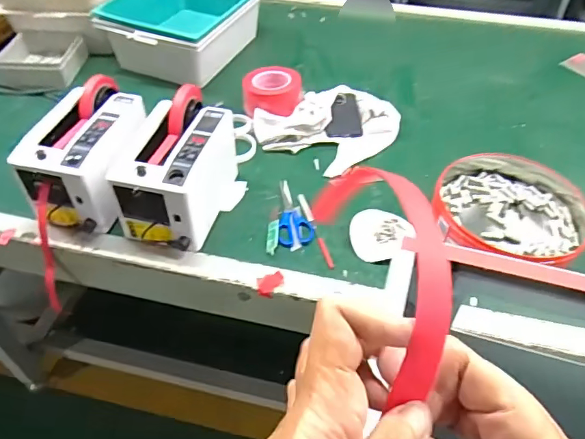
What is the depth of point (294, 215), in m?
0.855
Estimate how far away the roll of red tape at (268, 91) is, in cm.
103.6
